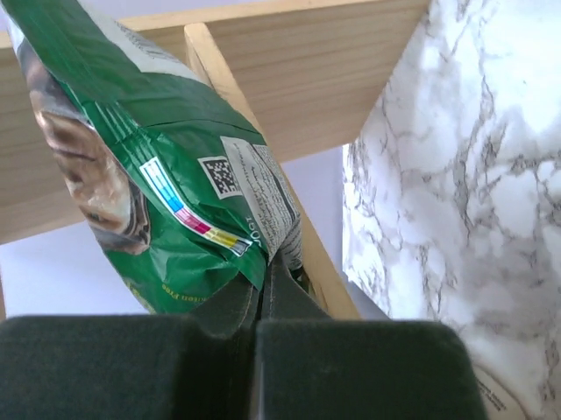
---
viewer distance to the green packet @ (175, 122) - 4.5 inches.
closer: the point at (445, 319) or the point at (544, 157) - The point at (544, 157).
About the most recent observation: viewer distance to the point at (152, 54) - 5.4 inches.
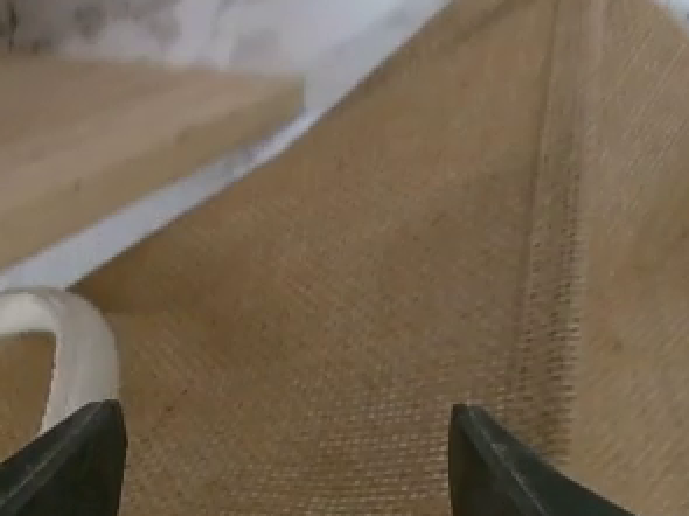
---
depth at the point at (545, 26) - 10.3 inches.
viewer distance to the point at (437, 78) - 10.7 inches.
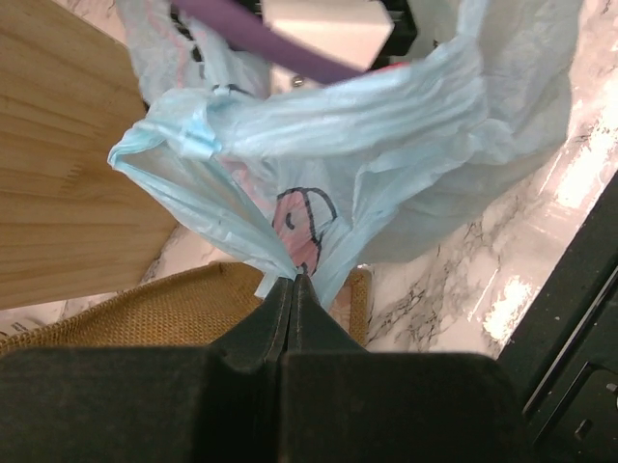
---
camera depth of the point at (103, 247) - 11.9 inches.
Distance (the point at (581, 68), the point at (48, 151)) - 14.0 inches.
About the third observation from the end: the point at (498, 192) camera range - 11.5 inches.
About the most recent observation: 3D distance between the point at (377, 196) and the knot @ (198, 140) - 3.0 inches.
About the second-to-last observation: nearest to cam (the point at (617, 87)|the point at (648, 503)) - The point at (648, 503).
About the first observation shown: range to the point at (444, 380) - 1.2 inches.
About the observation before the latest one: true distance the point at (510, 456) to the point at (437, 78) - 6.9 inches.
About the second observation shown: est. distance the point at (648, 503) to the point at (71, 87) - 9.7 inches.
